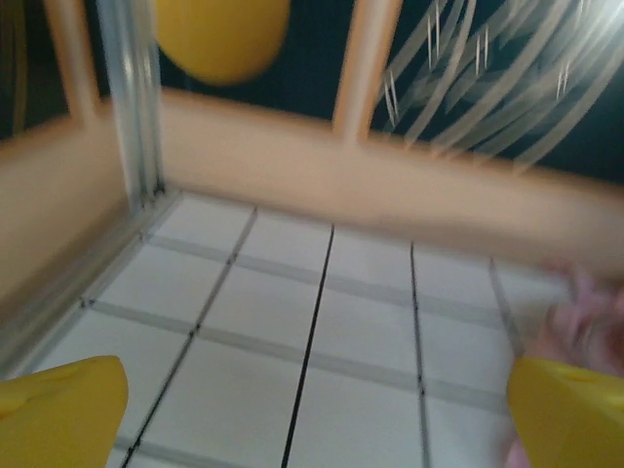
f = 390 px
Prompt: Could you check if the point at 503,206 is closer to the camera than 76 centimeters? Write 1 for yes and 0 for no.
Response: 1

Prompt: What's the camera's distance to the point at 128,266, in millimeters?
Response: 380 millimeters

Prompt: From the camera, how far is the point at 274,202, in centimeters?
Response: 51.4 centimeters

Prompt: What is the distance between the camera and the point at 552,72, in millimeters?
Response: 382 millimeters

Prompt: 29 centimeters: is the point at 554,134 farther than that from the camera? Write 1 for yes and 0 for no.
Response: 1

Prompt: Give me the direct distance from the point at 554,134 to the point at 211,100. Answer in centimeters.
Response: 38.9 centimeters

